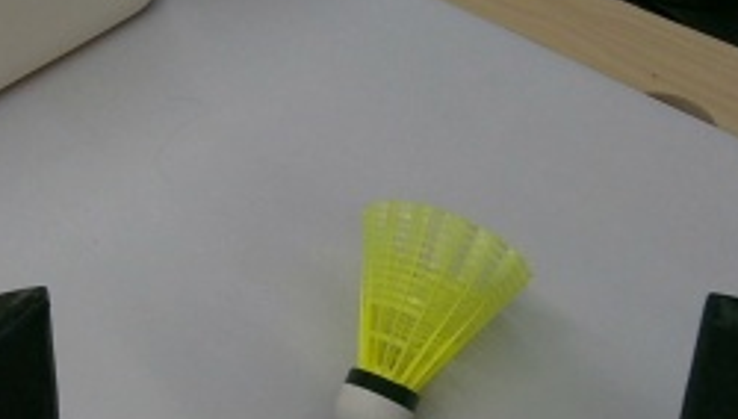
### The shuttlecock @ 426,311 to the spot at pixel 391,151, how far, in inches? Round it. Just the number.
5

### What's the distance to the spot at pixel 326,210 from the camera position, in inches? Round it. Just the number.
11

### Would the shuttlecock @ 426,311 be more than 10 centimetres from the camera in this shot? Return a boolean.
true

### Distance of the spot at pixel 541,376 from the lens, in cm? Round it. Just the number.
24

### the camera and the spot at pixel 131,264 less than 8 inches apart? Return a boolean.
false

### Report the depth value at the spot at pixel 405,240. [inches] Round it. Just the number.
9

